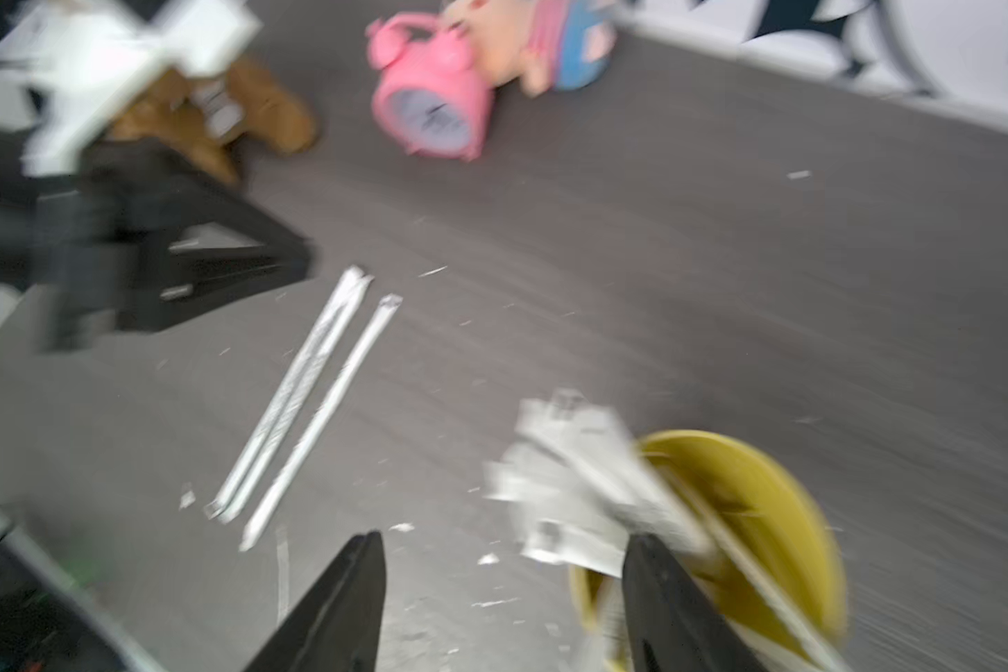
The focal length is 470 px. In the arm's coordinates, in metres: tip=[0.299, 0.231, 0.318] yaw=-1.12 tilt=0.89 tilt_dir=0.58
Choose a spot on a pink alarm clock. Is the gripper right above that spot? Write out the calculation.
Pink alarm clock: at (432, 94)
Spot straight below the gripper: (551, 535)
Offset right in the picture ≈ -0.107 m
Offset up in the picture ≈ 0.327 m
Picture right, in the arm's axes = (cos(yaw), sin(yaw)) = (cos(-1.12), sin(-1.12)) = (0.436, -0.900)
Picture up, in the arm's axes = (-sin(yaw), cos(yaw)) = (0.900, 0.436)
Move = offset right × picture right + offset up × picture up = -0.107 × (0.436, -0.900) + 0.327 × (0.900, 0.436) = (0.248, 0.239) m
New position = tip + move = (0.299, 0.231) + (0.248, 0.239) = (0.547, 0.470) m
Distance to move = √(0.248² + 0.239²) = 0.344 m
Lined up (within 0.02 m)? 0.344 ≥ 0.02, so no
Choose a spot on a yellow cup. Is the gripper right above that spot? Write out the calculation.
Yellow cup: at (769, 522)
Spot straight below the gripper: (551, 535)
Offset right in the picture ≈ 0.110 m
Offset up in the picture ≈ 0.004 m
Picture right, in the arm's axes = (cos(yaw), sin(yaw)) = (cos(-1.12), sin(-1.12)) = (0.436, -0.900)
Picture up, in the arm's axes = (-sin(yaw), cos(yaw)) = (0.900, 0.436)
Move = offset right × picture right + offset up × picture up = 0.110 × (0.436, -0.900) + 0.004 × (0.900, 0.436) = (0.052, -0.097) m
New position = tip + move = (0.299, 0.231) + (0.052, -0.097) = (0.351, 0.134) m
Distance to move = √(0.052² + (-0.097)²) = 0.110 m
Lined up (within 0.02 m)? 0.110 ≥ 0.02, so no
